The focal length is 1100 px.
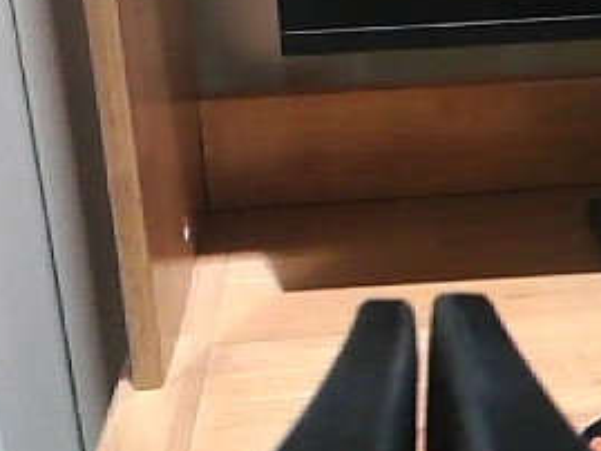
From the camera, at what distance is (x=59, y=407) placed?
653 mm

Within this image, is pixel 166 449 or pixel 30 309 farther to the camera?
pixel 30 309

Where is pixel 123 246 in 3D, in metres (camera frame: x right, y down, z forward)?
(-0.081, 0.009, 0.534)

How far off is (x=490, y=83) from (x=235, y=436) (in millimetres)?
311

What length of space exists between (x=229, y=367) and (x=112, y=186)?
0.118 m

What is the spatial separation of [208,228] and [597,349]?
278mm

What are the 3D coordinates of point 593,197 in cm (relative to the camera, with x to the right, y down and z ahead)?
(19.5, -1.8, 72.3)

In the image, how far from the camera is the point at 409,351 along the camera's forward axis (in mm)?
103

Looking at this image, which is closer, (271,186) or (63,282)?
(63,282)

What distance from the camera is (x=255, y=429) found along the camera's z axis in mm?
528

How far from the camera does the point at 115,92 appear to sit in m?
0.504

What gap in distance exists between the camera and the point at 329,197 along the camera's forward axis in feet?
2.476

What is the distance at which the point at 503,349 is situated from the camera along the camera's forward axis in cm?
10.3

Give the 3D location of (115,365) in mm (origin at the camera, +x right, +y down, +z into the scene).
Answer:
(-102, 76, 649)

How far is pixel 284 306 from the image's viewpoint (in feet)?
2.079

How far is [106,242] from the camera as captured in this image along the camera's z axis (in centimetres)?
68.7

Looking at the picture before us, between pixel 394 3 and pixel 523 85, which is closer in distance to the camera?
pixel 394 3

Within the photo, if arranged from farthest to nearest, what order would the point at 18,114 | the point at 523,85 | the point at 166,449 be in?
the point at 523,85 → the point at 18,114 → the point at 166,449

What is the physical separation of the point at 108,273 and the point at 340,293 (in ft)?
0.467

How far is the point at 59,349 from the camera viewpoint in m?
0.653

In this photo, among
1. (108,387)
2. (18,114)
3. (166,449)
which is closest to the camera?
(166,449)

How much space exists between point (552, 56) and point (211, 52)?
0.230 meters

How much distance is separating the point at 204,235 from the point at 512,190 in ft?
0.681
